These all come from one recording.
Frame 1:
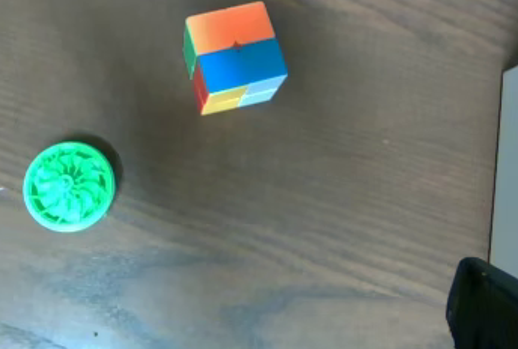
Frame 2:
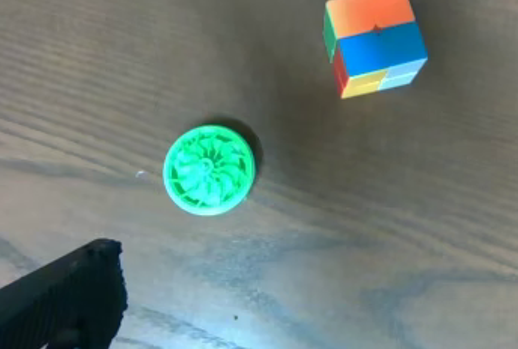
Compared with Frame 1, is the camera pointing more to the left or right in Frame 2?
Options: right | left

left

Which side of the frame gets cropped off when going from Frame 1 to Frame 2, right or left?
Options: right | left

right

